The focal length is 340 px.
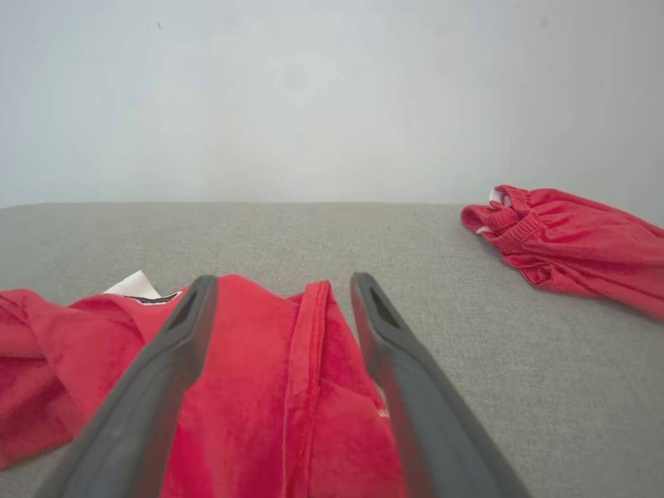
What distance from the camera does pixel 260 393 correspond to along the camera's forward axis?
0.185 metres

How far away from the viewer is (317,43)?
1.766 ft

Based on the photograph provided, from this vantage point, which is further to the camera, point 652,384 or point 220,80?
point 220,80

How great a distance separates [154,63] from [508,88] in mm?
574

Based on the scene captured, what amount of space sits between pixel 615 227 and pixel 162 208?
1.697 ft

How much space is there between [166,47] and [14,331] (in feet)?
1.809

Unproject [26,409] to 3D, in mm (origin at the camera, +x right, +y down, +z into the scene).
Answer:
(-182, 95, 172)

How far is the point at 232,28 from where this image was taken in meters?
0.538

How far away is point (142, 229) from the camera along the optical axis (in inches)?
16.21

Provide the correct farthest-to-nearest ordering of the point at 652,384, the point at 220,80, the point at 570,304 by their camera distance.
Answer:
1. the point at 220,80
2. the point at 570,304
3. the point at 652,384

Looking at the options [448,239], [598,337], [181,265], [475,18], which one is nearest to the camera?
[598,337]

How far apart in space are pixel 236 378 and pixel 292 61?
521 mm

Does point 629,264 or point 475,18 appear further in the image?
point 475,18

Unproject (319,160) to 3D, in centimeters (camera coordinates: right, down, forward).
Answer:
(-2.3, -15.9, 62.4)

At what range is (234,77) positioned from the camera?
57.2 centimetres

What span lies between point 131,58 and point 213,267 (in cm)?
48.6

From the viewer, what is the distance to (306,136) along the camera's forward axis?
60.7 centimetres

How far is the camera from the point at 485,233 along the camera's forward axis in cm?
35.9

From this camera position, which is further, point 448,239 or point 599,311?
point 448,239

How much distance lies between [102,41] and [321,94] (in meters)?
0.397

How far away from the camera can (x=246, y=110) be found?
59.6cm

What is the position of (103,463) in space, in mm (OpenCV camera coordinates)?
(-38, 36, 49)

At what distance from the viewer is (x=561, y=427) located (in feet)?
0.662
